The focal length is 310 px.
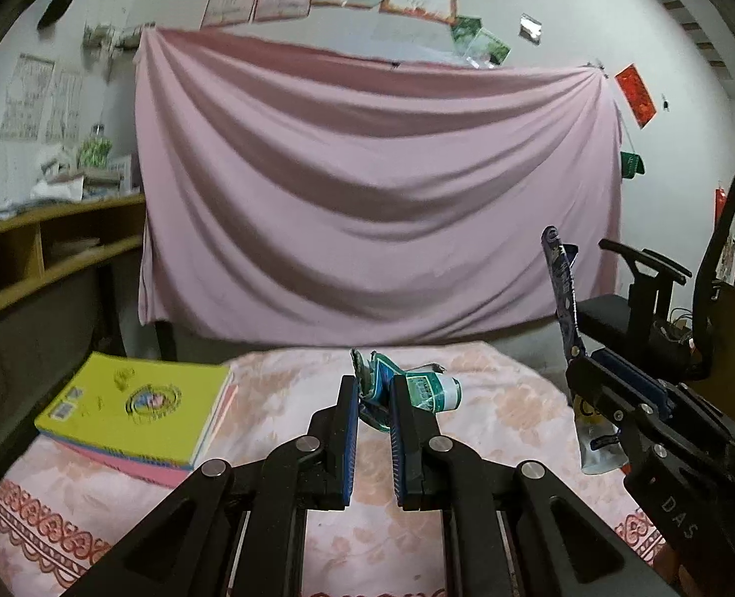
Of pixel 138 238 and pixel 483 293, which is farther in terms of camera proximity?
pixel 483 293

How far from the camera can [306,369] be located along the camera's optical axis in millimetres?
283

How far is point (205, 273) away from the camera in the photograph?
0.84 metres

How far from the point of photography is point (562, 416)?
0.813 feet

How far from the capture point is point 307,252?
87.7 cm

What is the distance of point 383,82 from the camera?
766 mm

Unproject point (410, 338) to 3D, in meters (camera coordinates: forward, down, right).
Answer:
(1.005, 0.133, 0.142)

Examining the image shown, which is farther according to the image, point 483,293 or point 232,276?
point 483,293

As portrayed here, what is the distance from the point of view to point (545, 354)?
124.2 cm

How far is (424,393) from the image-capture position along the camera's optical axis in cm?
11.6

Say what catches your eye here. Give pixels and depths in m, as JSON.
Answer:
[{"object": "bedspread", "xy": [493, 409], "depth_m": 0.258}, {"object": "green wrapper", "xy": [418, 389], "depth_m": 0.117}]

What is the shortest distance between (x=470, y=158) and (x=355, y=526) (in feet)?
3.27

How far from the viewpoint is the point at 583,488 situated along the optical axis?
0.16 m

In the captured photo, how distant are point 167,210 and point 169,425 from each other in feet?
2.60

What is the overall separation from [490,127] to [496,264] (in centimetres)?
48.7

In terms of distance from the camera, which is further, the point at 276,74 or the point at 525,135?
the point at 525,135

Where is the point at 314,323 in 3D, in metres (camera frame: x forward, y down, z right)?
(0.948, 0.078, -0.165)

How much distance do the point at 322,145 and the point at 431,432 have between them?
2.934 ft
